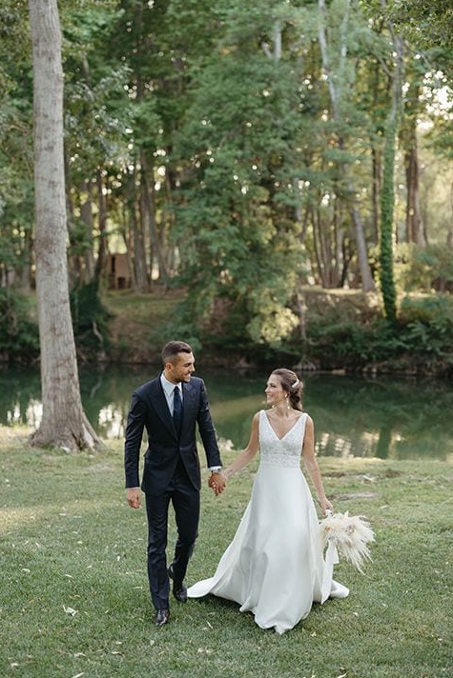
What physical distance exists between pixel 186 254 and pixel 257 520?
2658 cm

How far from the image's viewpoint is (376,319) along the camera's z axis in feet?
121

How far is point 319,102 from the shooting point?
1361 inches

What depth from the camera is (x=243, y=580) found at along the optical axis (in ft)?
23.2

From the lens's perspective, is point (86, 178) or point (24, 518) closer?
point (24, 518)

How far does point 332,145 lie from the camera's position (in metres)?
35.9

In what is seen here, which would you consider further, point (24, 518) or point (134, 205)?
point (134, 205)

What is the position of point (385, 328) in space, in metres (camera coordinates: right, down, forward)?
(6.34, -0.44, 35.96)

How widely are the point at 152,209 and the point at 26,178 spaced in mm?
23242

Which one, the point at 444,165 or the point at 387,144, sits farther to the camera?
the point at 444,165

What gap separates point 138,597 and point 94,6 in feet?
48.8

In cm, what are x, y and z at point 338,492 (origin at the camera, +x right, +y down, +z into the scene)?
(153, 211, 1235)

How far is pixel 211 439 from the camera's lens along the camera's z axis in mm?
6917

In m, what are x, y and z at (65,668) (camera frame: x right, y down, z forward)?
(-1.03, 2.10, 5.76)

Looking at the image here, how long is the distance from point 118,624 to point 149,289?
38.9 meters

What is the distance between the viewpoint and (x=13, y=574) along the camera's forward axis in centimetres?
765

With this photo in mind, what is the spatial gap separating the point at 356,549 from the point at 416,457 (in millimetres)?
12729

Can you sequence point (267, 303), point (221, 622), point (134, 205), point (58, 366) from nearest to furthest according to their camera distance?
point (221, 622), point (58, 366), point (267, 303), point (134, 205)

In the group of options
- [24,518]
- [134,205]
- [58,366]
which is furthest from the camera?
[134,205]

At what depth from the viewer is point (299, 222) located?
34532mm

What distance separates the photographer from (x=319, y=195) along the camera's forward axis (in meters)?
34.9

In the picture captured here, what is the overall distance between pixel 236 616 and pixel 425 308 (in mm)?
30076

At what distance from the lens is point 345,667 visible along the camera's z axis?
5922mm
